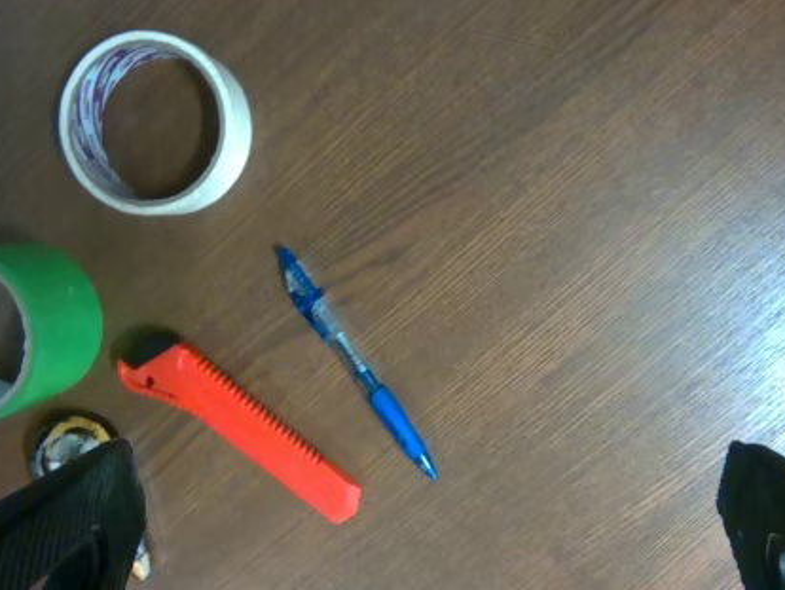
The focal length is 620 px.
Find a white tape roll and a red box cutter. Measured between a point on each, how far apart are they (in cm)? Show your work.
White tape roll: pixel (135, 48), depth ≈ 30.9 cm
Red box cutter: pixel (165, 370), depth ≈ 31.9 cm
Offset in the image plane ≈ 16.5 cm
Depth offset = 31.9 - 30.9 = 1.0 cm
Straight-line distance = sqrt(offset in the image plane^2 + depth offset^2) = sqrt(16.5^2 + 1.0^2) = 16.5 cm
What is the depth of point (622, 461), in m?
0.322
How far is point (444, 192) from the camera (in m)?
0.319
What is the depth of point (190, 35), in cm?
32.4
